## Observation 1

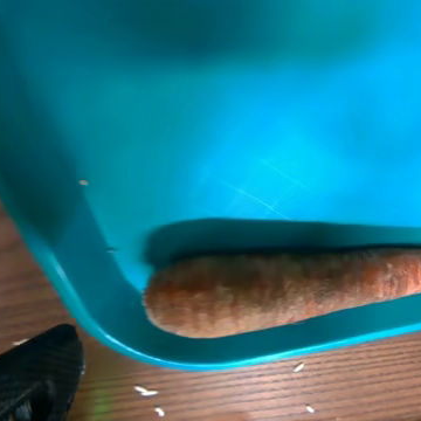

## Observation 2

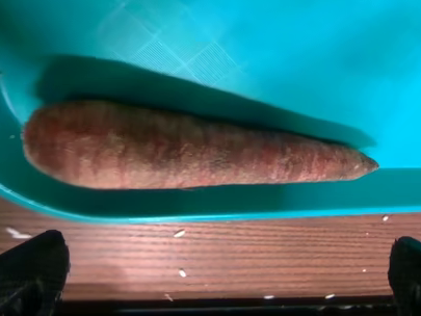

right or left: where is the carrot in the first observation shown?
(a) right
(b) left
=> a
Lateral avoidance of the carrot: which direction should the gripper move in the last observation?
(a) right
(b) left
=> a
